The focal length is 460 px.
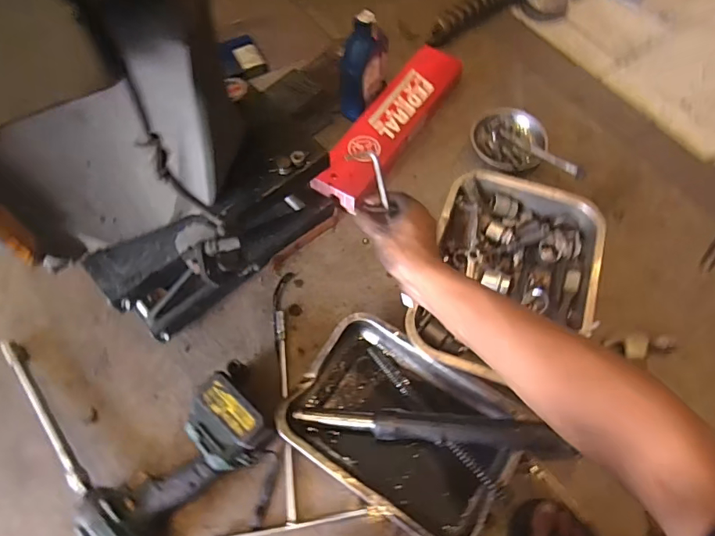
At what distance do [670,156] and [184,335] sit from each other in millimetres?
1028

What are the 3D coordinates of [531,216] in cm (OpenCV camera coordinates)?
(31.5, -9.4, 81.6)

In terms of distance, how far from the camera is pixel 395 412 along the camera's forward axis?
2.102 ft

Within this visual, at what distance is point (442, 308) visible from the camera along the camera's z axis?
41.9 cm

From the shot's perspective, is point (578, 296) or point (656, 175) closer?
point (578, 296)

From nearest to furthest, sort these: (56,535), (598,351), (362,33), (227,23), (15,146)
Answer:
(598,351)
(15,146)
(56,535)
(362,33)
(227,23)

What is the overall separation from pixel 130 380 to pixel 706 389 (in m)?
0.909

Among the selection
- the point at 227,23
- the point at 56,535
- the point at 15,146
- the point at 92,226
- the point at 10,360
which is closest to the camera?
the point at 15,146

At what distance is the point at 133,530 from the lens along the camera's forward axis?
0.581 m

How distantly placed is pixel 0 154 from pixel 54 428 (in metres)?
0.403

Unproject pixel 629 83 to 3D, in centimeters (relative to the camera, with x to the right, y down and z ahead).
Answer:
(67.5, -45.8, 110.7)

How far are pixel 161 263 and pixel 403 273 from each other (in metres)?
0.347

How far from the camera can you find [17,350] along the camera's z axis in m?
0.750

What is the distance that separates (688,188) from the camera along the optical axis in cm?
90.3

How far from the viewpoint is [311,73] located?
3.280 ft

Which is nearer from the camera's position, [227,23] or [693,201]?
[693,201]

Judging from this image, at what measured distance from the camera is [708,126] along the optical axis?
1025 millimetres

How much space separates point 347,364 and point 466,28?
2.880 ft

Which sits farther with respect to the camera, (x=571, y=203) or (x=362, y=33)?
(x=362, y=33)

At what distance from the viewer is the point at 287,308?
2.518ft

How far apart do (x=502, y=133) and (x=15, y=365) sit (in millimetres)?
935

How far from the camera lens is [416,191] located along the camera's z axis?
0.876 m

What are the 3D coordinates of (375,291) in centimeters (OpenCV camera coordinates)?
(3.2, 4.1, 77.9)
